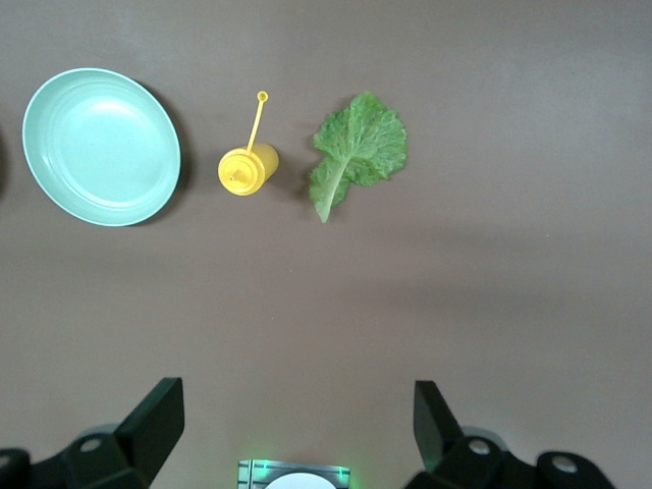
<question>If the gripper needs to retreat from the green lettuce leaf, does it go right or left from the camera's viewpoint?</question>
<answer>left</answer>
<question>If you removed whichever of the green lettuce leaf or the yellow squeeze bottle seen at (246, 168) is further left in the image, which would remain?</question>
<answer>the green lettuce leaf</answer>
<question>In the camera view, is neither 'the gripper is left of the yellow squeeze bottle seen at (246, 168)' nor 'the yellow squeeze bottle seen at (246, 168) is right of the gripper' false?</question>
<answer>no</answer>
